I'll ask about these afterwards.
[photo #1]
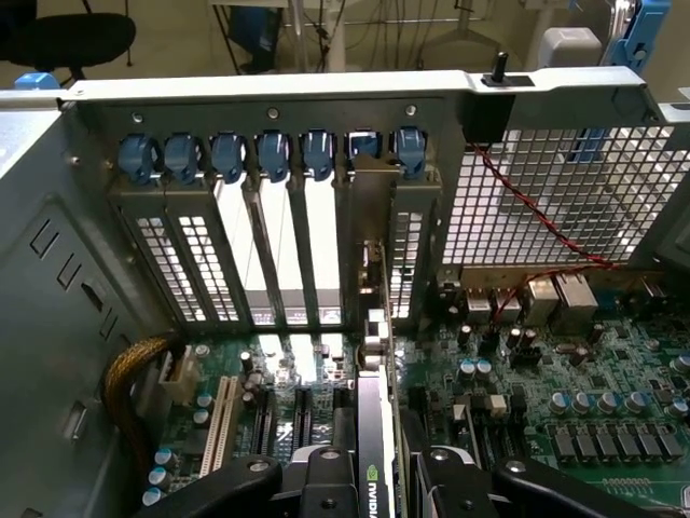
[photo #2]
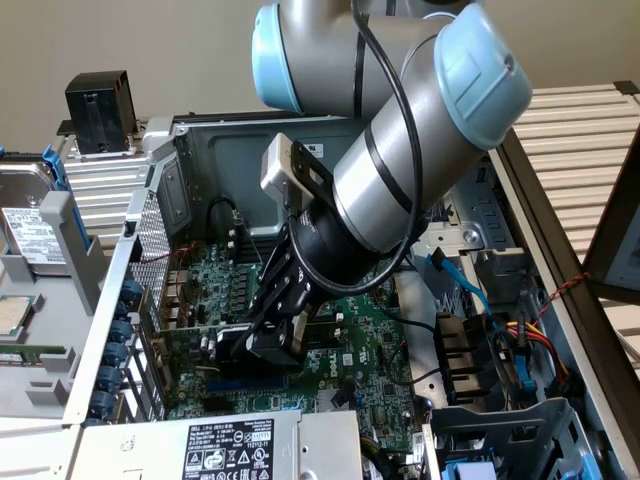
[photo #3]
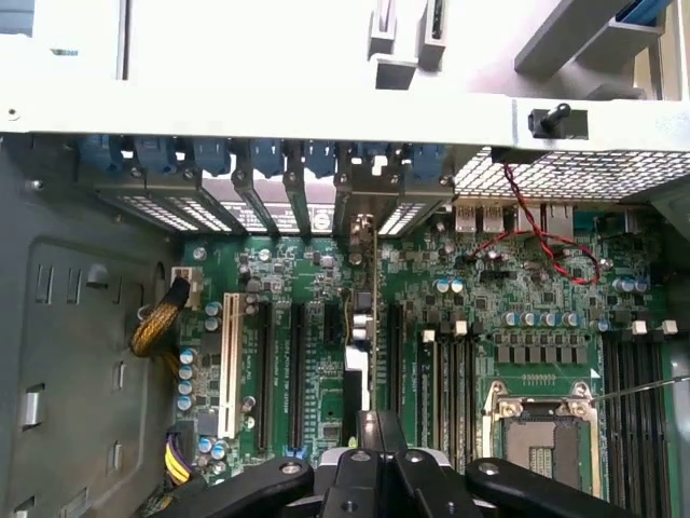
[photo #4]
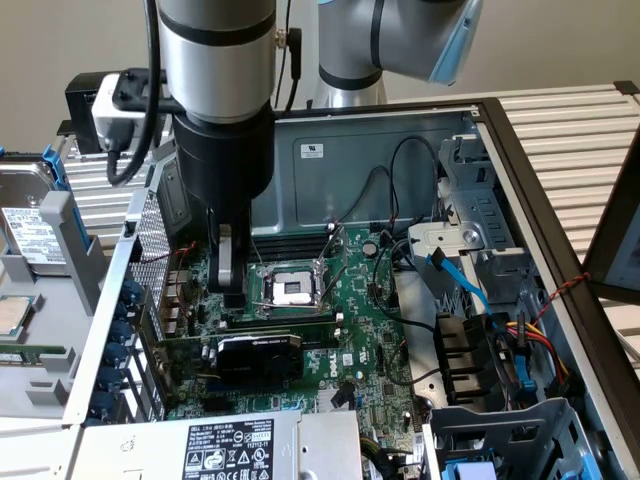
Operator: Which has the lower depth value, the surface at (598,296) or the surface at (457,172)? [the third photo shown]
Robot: Should be the surface at (457,172).
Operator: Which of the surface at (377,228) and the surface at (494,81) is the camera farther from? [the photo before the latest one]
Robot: The more distant is the surface at (494,81).
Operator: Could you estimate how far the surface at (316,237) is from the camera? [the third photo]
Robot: Maybe 278 mm.
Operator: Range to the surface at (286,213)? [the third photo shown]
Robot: I'd say 279 mm.
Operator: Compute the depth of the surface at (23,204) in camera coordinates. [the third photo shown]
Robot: The depth is 138 mm.
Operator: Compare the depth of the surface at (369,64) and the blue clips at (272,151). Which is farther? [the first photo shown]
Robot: That would be the surface at (369,64).
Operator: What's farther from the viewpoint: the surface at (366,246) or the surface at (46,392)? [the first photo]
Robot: The surface at (366,246) is further.
